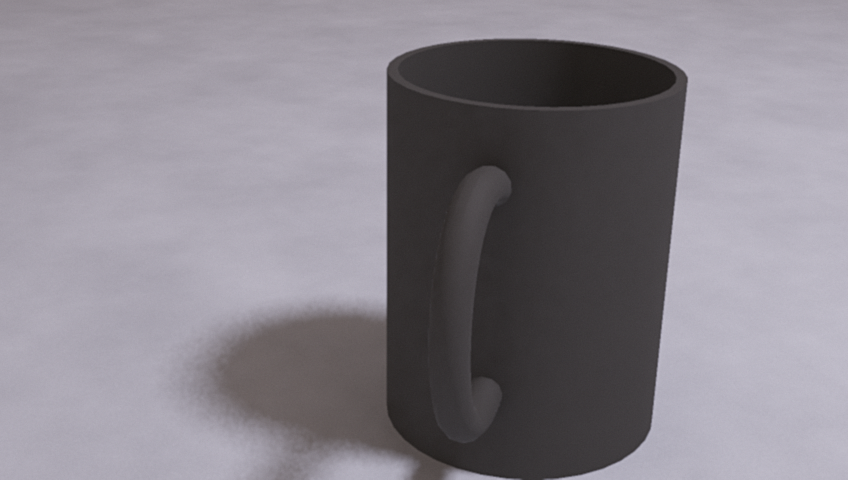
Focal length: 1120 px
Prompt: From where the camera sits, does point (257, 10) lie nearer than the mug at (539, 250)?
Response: No

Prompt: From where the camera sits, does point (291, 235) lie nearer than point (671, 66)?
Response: No

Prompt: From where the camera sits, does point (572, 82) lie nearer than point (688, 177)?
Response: Yes

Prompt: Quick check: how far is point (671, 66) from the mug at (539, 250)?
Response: As the crow flies, point (671, 66) to the mug at (539, 250) is 7.1 centimeters.

